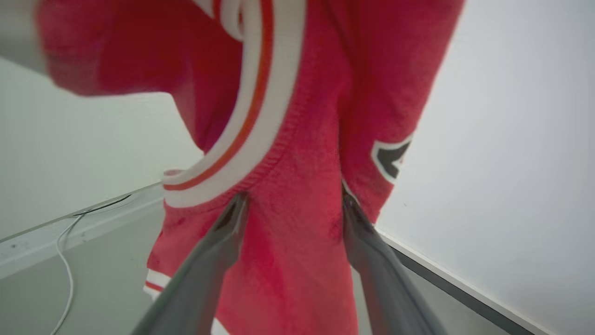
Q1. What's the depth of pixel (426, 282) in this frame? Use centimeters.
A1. The camera is 63.3 cm from pixel (426, 282).

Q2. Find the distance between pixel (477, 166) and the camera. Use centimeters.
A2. Around 47.5 cm.

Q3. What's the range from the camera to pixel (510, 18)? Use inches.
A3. Roughly 14.1 in from the viewpoint.

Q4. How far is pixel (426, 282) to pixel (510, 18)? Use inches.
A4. Around 24.7 in.

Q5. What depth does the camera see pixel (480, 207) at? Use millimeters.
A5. Approximately 498 mm.

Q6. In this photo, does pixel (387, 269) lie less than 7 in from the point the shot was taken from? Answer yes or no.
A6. Yes

